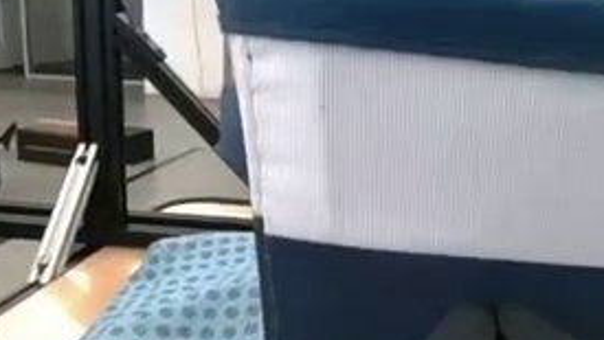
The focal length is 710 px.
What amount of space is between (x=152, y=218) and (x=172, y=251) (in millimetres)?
194

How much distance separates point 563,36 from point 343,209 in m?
0.044

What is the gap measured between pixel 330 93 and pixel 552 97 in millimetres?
34

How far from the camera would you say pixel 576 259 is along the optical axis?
0.112 m

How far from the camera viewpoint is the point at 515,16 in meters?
0.103

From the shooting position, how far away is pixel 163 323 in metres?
0.490

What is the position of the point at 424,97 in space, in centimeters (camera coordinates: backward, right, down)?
(-11.0, 1.9, -1.1)

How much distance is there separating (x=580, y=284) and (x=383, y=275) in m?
0.033

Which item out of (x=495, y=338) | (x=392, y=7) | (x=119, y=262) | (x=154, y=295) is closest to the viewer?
(x=495, y=338)

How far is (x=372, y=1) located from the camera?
0.107 m

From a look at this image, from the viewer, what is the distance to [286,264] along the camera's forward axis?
0.122 m

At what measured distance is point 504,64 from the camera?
0.106 meters

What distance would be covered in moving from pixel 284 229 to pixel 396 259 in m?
0.019

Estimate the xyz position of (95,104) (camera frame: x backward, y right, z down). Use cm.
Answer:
(-73.8, -19.7, -6.3)

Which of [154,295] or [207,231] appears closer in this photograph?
[154,295]

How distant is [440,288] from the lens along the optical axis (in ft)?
0.386

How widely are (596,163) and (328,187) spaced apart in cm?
4.3

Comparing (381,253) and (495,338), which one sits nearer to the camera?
(495,338)

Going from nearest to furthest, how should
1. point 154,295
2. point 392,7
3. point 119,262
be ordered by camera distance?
point 392,7, point 154,295, point 119,262

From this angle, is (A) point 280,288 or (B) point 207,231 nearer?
(A) point 280,288

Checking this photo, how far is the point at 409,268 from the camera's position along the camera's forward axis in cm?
11.8

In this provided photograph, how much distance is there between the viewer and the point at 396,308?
12.0cm

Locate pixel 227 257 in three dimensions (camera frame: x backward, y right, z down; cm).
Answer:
(-60.0, -5.9, 7.3)
